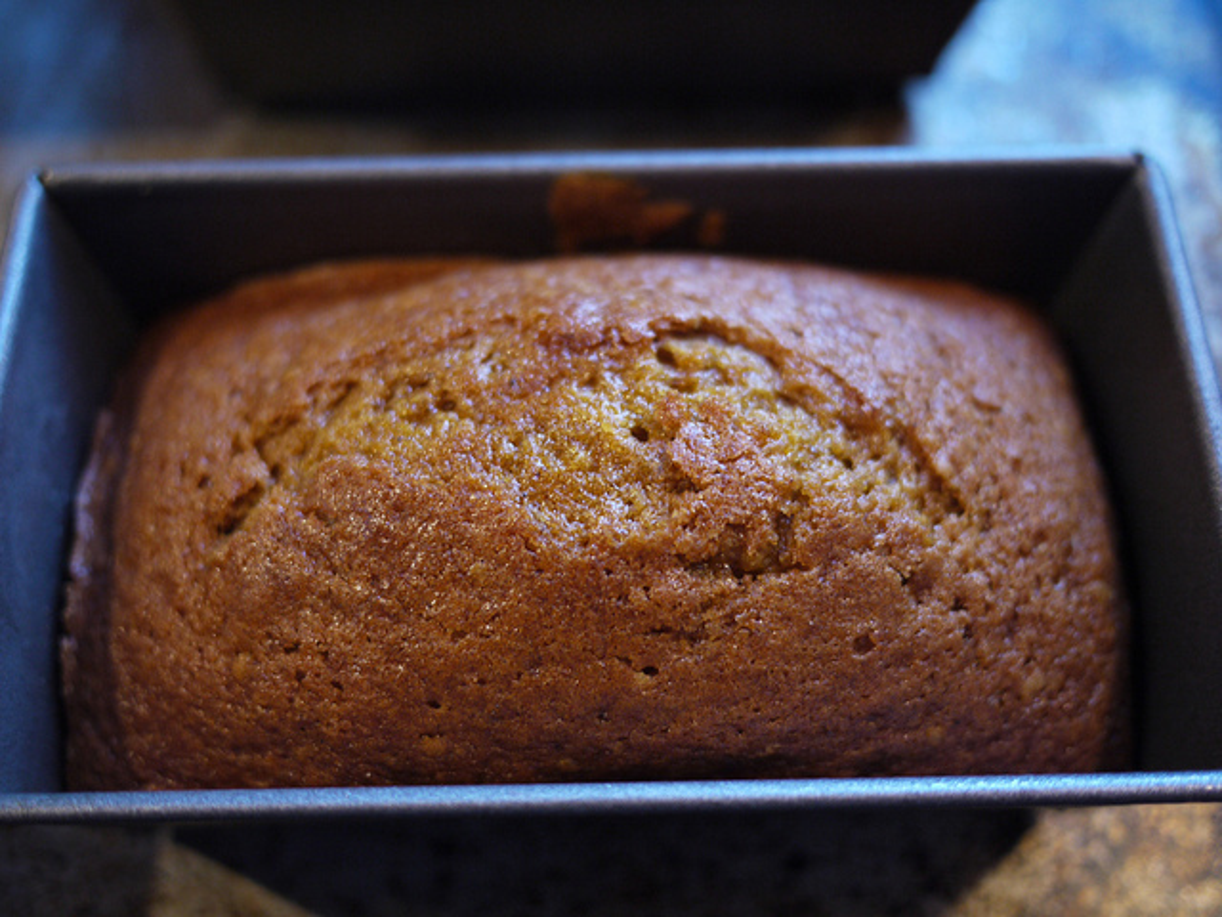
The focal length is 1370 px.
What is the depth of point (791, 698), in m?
0.266
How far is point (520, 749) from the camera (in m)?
0.268
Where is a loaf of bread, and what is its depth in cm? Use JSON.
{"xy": [590, 537], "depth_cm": 26.4}
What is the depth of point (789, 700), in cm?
26.7
